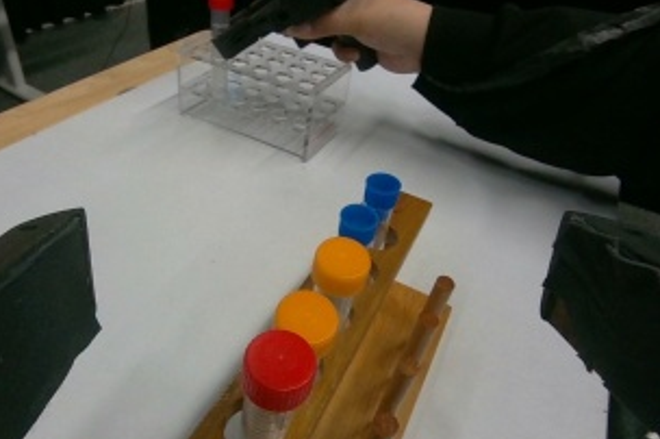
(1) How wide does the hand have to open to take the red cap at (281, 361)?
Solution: 2.0 centimeters
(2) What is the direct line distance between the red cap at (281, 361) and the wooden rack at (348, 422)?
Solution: 13.1 centimeters
